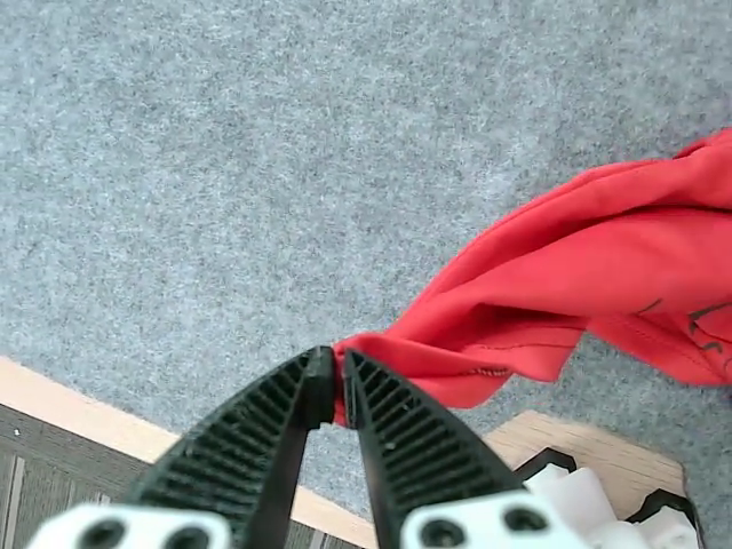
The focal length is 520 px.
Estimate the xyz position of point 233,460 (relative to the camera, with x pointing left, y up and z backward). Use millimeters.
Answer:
(20, -33, -89)

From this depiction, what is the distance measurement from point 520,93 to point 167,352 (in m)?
0.224

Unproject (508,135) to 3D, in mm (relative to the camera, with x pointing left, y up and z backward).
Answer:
(-70, 60, -236)

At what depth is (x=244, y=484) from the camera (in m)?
0.084

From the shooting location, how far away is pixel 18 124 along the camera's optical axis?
29.2 cm

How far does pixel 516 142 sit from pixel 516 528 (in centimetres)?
19.3

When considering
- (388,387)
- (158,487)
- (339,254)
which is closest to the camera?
(158,487)

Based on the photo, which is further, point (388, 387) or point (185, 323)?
point (185, 323)

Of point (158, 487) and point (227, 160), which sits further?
point (227, 160)

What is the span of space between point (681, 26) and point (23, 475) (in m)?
1.357

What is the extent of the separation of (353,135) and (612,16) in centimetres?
12.1

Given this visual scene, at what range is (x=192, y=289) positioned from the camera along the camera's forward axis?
0.924 ft

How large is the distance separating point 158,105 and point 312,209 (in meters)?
0.099

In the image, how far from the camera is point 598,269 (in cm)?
17.5

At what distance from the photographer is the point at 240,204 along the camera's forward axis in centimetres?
26.9

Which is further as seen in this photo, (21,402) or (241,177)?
(21,402)

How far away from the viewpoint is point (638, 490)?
249mm

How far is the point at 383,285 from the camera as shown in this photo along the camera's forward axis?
25.8 cm

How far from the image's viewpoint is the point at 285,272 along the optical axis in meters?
0.269

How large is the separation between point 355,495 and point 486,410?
85mm

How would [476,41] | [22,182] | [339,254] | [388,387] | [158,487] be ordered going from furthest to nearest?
[22,182], [339,254], [476,41], [388,387], [158,487]

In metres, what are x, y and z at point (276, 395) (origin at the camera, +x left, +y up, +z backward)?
(0.016, -0.027, -0.110)

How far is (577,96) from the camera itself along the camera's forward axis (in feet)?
0.747
